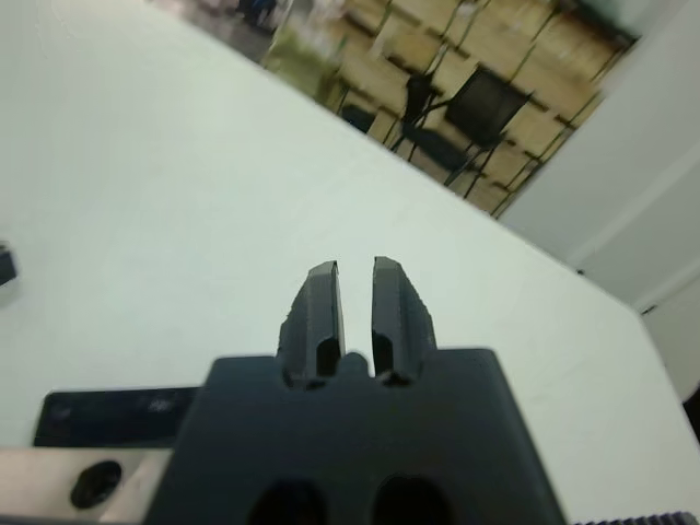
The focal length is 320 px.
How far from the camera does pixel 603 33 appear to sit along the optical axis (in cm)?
201.0

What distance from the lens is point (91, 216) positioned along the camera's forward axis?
0.739 ft

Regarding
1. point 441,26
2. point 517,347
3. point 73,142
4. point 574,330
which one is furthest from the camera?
point 441,26

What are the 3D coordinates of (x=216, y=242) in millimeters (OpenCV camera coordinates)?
(-117, -31, 261)

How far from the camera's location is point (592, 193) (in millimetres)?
2244

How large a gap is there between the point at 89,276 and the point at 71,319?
0.03m

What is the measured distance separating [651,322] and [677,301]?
0.22 meters

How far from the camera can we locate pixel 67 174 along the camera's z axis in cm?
24.0

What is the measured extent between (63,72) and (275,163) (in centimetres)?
23.1

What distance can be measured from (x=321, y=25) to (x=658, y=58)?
2114 millimetres

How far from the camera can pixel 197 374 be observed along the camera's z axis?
0.19 metres

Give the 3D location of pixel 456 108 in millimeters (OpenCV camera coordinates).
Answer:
(629, -1136, 2143)

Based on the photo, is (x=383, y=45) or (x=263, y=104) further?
(x=383, y=45)

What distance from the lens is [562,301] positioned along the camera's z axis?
0.50 meters

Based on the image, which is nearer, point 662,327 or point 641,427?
point 641,427

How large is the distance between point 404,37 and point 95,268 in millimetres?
2893

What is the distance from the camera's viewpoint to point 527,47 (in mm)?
2121

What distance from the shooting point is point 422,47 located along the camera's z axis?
2384 mm

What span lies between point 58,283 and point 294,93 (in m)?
0.56

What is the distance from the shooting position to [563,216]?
2384mm

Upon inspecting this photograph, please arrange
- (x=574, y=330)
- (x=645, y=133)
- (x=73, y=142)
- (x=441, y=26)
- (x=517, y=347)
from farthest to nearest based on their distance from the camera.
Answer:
(x=441, y=26), (x=645, y=133), (x=574, y=330), (x=517, y=347), (x=73, y=142)

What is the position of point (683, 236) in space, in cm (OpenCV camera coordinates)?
(211.7, -28.8, 208.9)
